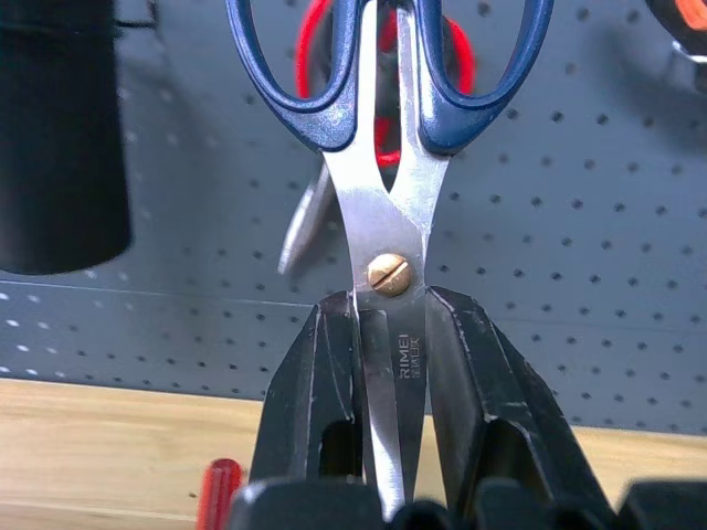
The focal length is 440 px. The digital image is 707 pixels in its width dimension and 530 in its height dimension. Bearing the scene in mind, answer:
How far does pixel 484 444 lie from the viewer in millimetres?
65

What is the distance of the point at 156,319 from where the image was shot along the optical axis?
321 mm

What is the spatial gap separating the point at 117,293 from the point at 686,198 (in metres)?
0.37

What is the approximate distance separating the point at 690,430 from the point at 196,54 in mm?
432

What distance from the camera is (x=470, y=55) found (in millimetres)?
214

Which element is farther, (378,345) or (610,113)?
(610,113)

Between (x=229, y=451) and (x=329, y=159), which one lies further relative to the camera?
(x=229, y=451)

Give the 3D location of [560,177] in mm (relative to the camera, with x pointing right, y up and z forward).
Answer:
(118, 51, 247)

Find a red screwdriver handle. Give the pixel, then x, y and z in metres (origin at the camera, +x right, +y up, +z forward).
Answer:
[218, 486], at (-0.084, -0.136, 0.268)

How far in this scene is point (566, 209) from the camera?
10.04 inches

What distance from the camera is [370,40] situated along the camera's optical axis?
9.1 centimetres

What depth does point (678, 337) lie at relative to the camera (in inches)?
11.51

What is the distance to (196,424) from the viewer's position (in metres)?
0.35

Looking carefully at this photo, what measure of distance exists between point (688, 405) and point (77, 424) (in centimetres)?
47.4

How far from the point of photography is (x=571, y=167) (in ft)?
0.80

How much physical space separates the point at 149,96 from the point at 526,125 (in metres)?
0.21

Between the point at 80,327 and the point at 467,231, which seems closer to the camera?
the point at 467,231

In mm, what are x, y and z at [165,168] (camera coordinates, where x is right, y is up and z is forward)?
(-113, 59, 260)
